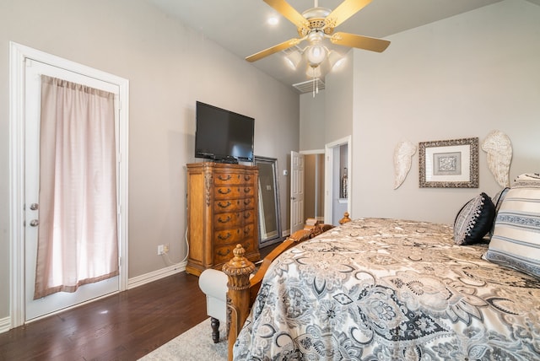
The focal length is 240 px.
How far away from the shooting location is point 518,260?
104cm

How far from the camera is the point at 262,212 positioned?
184 inches

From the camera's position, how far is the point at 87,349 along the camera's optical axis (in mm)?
1748

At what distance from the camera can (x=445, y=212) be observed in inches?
123

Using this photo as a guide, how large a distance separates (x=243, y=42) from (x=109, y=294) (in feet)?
12.4

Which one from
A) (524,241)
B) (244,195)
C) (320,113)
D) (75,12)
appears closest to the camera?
(524,241)

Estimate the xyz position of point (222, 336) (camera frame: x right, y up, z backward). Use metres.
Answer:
(-0.38, -1.24, -1.91)

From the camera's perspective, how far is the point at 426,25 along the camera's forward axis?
3.24 metres

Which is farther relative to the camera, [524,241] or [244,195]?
[244,195]

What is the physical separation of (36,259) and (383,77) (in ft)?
15.0

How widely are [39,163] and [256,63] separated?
3.52m

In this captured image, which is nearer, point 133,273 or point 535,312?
point 535,312

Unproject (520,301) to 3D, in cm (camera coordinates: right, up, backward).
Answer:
(86, -42, -82)

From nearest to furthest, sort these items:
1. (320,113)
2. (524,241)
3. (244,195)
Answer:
(524,241) < (244,195) < (320,113)

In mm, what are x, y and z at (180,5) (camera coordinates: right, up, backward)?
(-1100, 2142, -2934)

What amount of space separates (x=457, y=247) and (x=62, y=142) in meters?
3.24

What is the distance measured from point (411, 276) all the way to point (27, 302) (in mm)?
2926

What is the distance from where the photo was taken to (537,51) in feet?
8.68

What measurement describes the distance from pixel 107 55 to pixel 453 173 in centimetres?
430

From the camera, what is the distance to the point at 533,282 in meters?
0.95

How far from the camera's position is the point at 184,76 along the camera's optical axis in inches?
131

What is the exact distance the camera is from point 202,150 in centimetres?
327

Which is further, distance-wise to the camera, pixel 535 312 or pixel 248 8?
pixel 248 8
